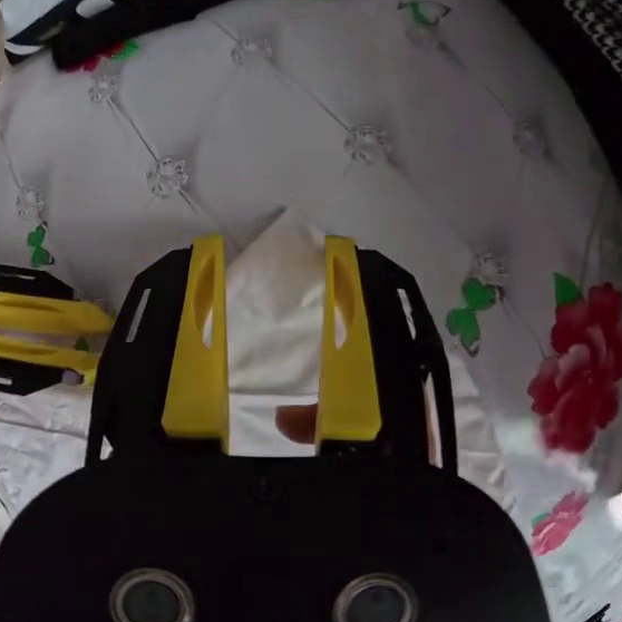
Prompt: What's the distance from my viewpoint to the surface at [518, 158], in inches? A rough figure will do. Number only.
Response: 9

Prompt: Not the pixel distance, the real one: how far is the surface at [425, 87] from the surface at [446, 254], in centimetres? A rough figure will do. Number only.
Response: 14

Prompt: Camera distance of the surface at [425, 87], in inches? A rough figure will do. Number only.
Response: 8

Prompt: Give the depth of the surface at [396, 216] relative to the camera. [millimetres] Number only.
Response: 220

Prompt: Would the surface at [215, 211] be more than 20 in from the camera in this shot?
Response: No

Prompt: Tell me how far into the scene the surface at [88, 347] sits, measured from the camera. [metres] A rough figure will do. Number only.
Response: 0.21

